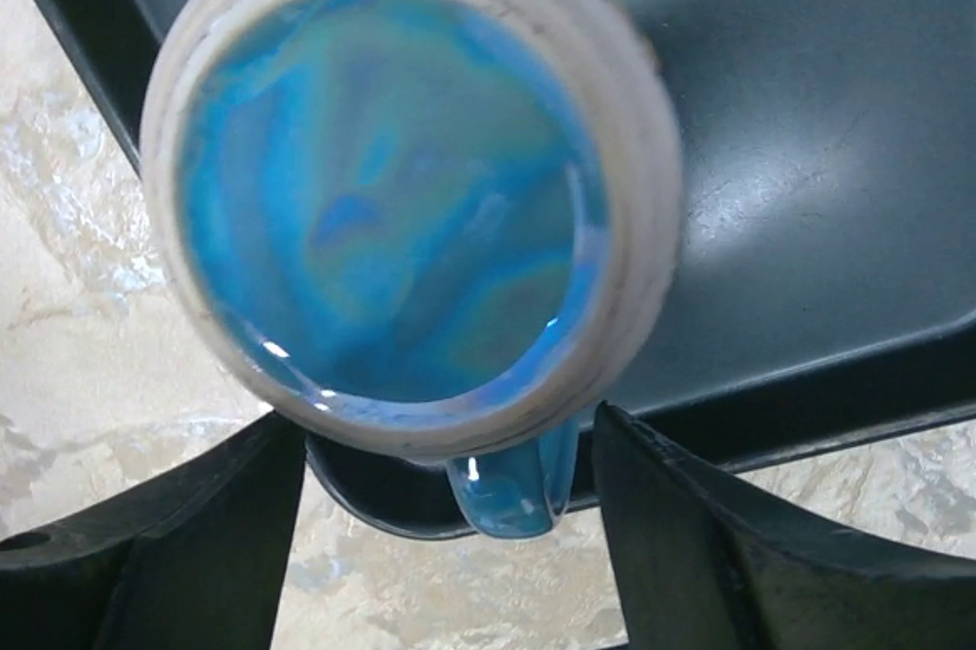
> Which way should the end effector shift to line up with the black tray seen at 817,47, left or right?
Right.
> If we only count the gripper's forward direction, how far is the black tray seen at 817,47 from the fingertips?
0.086 meters.
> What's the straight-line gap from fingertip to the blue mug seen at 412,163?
0.070 meters.
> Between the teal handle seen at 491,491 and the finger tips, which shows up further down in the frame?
The teal handle seen at 491,491.
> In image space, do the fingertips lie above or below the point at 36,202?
Below.
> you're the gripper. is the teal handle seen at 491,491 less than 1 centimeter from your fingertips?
Nope.
